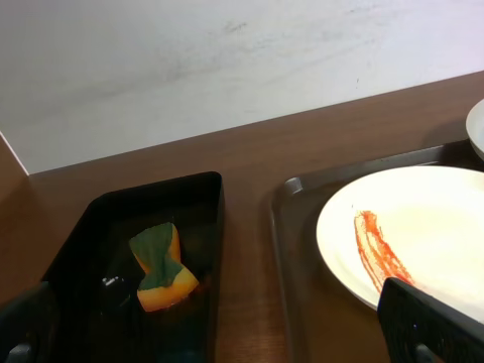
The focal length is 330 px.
Q: So how far away from us is the plate at (454, 217) in this picture? I need it in cm. Tell me briefly.
A: Somewhere near 30.2 centimeters.
Q: In the photo, does the plate at (454, 217) appear to the left of the hand? Answer yes or no.
A: No
